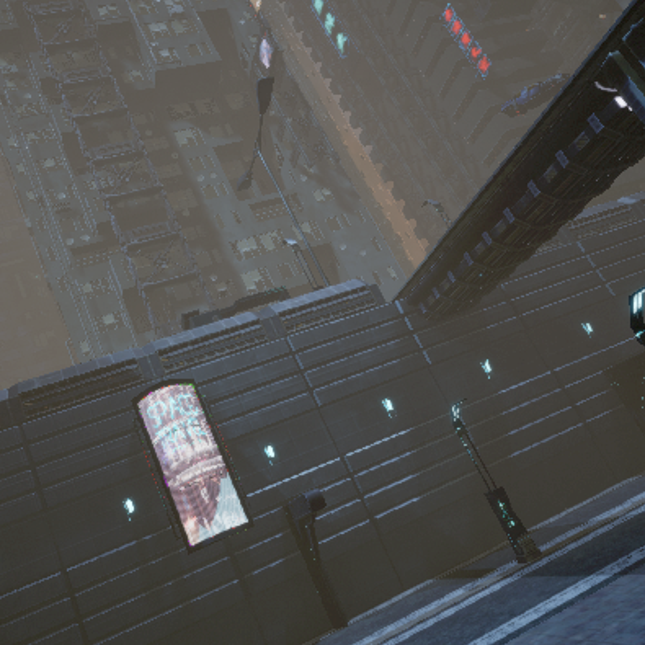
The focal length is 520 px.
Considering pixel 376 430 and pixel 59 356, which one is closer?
pixel 376 430

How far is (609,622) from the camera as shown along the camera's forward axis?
34.1ft

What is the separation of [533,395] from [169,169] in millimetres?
33737

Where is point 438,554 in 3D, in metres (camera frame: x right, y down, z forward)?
(4.79, 9.79, 21.68)

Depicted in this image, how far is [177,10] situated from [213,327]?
3761 cm

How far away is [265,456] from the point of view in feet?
70.4

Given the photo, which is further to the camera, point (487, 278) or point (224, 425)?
point (487, 278)

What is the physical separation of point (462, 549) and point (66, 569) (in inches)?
636

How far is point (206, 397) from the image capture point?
21.7m

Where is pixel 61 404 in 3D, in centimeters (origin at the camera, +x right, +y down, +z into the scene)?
(-1087, 338, 2015)

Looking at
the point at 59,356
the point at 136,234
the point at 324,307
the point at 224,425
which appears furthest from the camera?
the point at 59,356

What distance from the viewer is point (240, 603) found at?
18473 mm

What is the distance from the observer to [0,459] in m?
18.1

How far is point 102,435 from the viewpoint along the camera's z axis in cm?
1967

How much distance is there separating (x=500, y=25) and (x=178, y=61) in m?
34.5

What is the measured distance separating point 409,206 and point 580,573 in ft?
177

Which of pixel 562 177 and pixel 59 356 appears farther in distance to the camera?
pixel 59 356

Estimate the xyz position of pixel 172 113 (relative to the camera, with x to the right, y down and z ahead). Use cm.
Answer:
(-1360, -1822, 4788)

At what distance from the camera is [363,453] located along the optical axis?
22599 millimetres

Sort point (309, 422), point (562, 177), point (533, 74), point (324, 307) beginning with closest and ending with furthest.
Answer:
point (562, 177) < point (309, 422) < point (324, 307) < point (533, 74)

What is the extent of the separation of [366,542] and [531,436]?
967 centimetres

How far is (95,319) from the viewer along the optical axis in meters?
36.8

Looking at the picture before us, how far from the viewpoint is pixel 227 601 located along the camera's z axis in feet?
59.6
